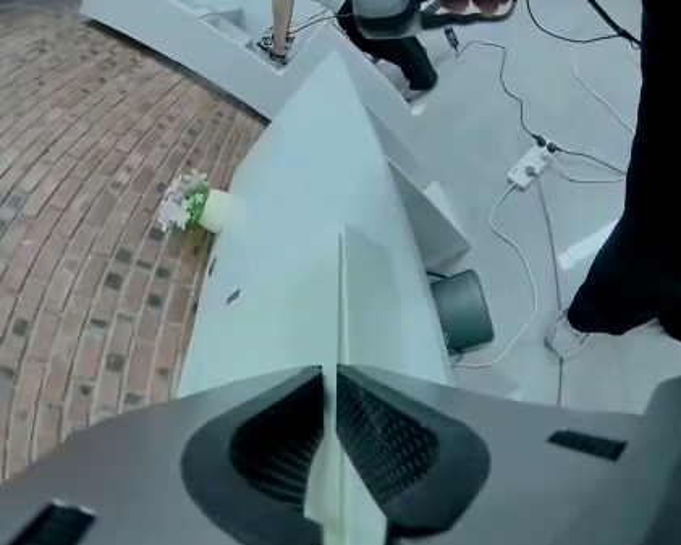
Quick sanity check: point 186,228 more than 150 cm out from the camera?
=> No.
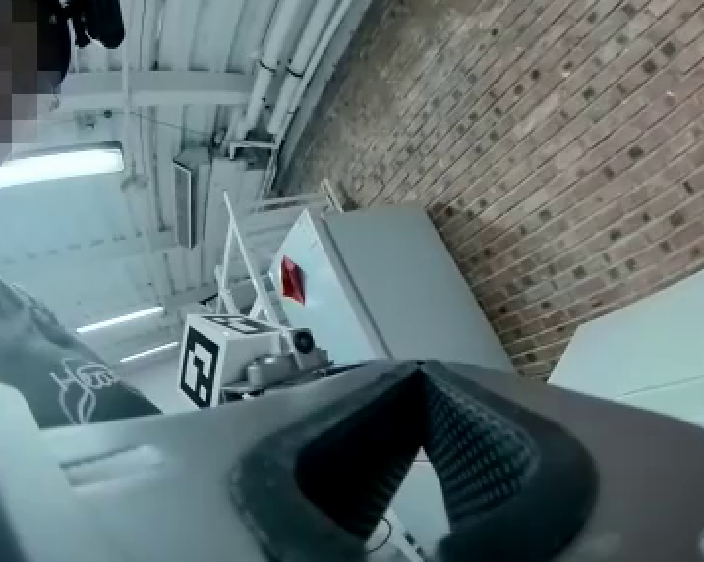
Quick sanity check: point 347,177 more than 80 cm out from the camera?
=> Yes.
